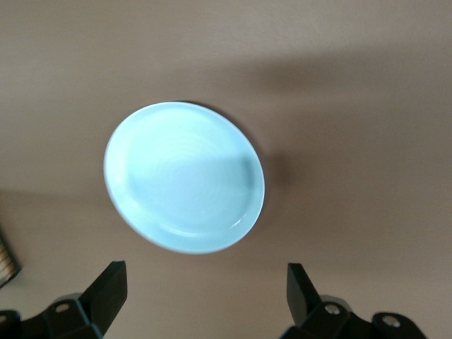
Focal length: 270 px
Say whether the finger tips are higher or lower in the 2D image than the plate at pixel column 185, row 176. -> The finger tips are lower in the 2D image.
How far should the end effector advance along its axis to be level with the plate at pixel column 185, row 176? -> Something like 16.5 cm.
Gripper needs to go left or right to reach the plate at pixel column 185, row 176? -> Left, judging by the image.
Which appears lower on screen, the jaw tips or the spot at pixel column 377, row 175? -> The jaw tips are lower in the picture.
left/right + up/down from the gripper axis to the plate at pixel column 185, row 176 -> Move the gripper 3.8 cm to the left and 3.3 cm up.
